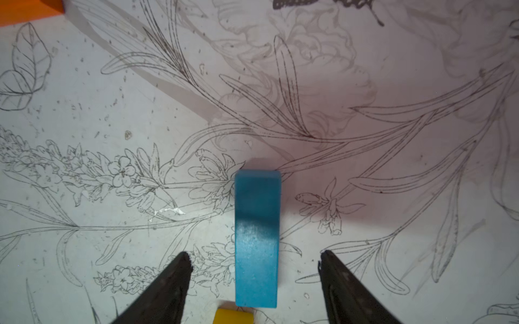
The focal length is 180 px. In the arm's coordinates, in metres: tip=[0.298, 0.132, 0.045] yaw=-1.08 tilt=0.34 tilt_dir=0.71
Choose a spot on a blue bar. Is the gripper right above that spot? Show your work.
Blue bar: at (256, 185)
Spot straight below the gripper: (259, 237)
Error right in the image ≈ -0.002 m
Error up in the image ≈ 0.033 m
Image right, in the arm's axes = (cos(yaw), sin(yaw)) = (cos(-1.08), sin(-1.08)) = (0.471, -0.882)
Image up, in the arm's axes = (-sin(yaw), cos(yaw)) = (0.882, 0.471)
Move = error right × image right + error up × image up = -0.002 × (0.471, -0.882) + 0.033 × (0.882, 0.471) = (0.028, 0.017) m
Goal = tip + move = (0.298, 0.132) + (0.028, 0.017) = (0.326, 0.149) m
Length of the move = √(0.028² + 0.017²) = 0.033 m
Lined up (within 0.02 m)? 0.033 ≥ 0.02, so no
